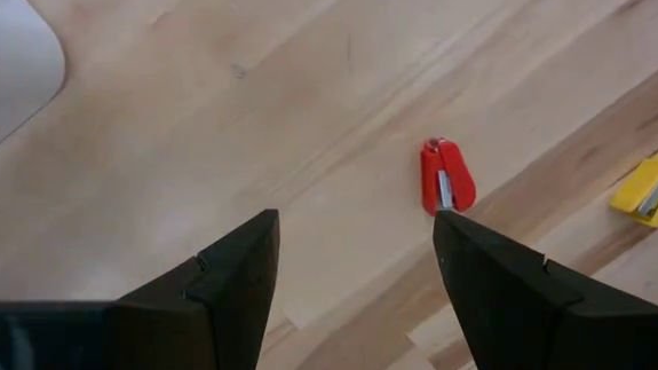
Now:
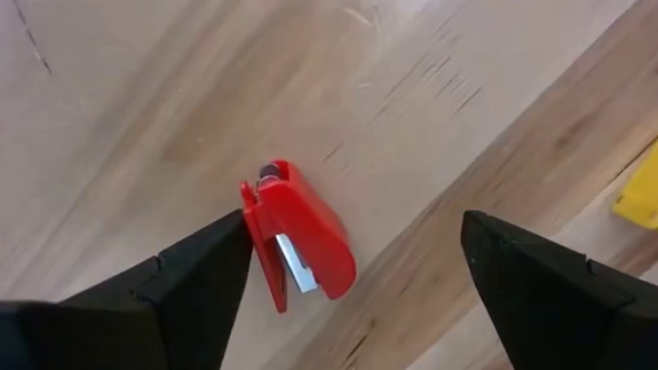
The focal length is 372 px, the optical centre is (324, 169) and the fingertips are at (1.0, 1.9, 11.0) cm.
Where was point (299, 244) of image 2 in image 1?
[452, 181]
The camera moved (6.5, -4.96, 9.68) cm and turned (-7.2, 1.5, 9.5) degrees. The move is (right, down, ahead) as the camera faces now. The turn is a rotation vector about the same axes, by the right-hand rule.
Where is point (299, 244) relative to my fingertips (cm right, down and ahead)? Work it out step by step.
In image 1: (452, 181)
Lens distortion: small
Without the rotation = (452, 181) rotated by (7.2, -1.5, -9.5) degrees = (438, 114)
Disparity in x = 438 - 299 = 139 px
Pixels from centre = 438 - 324 = 114 px
Depth = (focal length * move right - pixels from centre * move ahead) / disparity = (372 * 6.5 - 114 * 9.68) / 139 = (2418 - 1103.52) / 139 = 1314.48 / 139 = 9.5 cm
Right of the camera = (x - centre x) * depth / focal length = (299 - 324) * 9.5 / 372 = -0.6 cm
Down from the camera = (y - centre y) * depth / focal length = (244 - 169) * 9.5 / 372 = 1.9 cm
From the fingertips = (right, down, depth) - fingertips = (-0.6, 1.9, 9.5) - (1.0, 1.9, 11.0) = (-1.6, 0.0, -1.5) cm
Would closing now pinch that exact spot? yes
